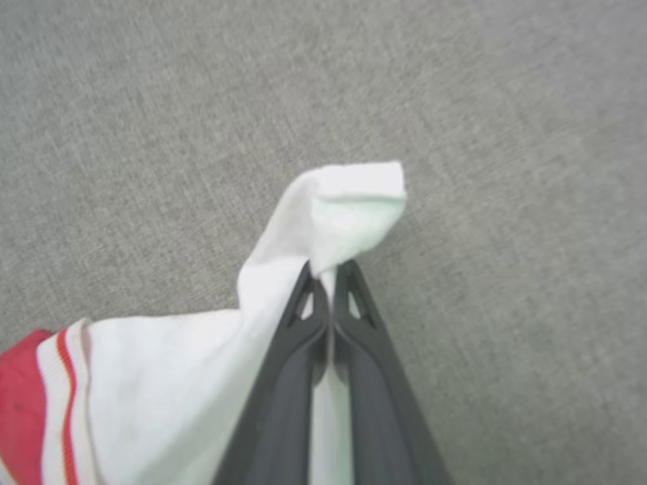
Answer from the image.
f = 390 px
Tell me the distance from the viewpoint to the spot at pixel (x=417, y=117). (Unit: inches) 5.1 inches.
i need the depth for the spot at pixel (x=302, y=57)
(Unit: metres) 0.129 metres.
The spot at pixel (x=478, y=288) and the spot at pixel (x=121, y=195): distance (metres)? 0.120 metres.
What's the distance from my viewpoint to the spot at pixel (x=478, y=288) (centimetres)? 12.7 centimetres.
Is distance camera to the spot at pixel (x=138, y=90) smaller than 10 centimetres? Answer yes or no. No.
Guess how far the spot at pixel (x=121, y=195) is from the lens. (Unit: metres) 0.125 metres.
